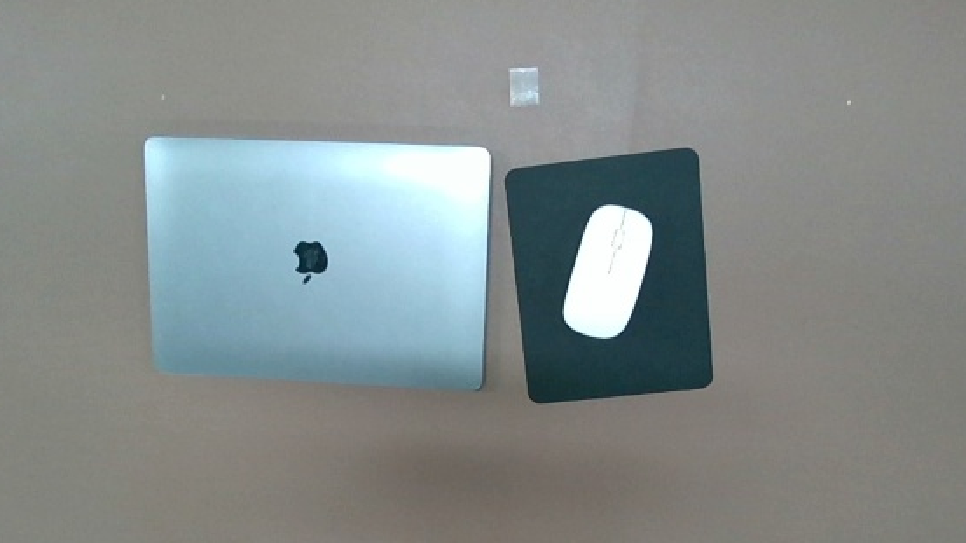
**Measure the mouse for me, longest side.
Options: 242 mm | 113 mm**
113 mm

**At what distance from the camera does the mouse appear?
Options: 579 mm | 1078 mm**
579 mm

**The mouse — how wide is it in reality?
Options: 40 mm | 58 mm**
58 mm

